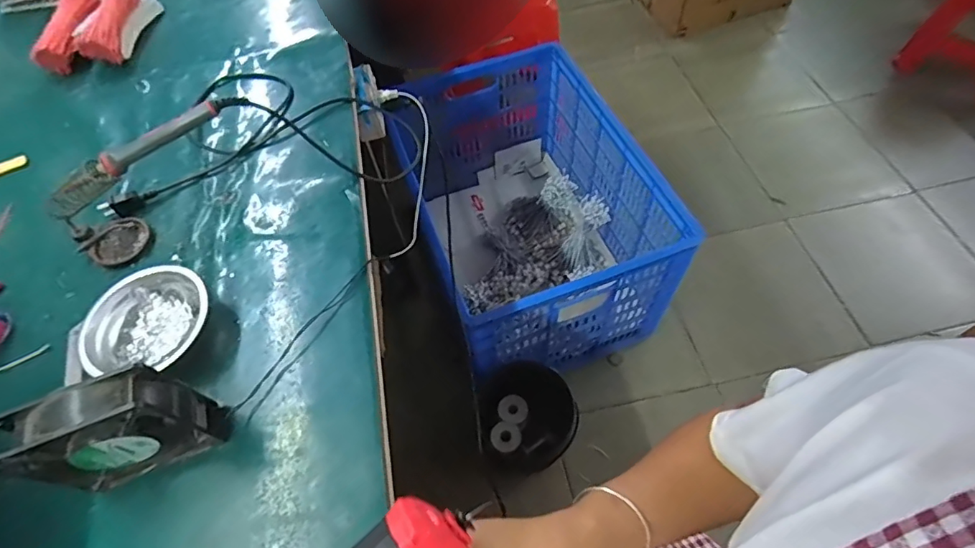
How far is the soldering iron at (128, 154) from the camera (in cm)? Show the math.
Edge pixels: (51, 214), (225, 97)
Physical size parallel to the image plane ≈ 23.2 cm
Size in pixels = sqrt((225 - 51)^2 + (214 - 97)^2) = 210 px
Focal length ≈ 500 px
Distance = focal length * physical size / size in pixels = 500 * 23.2 / 210 = 55.2 cm
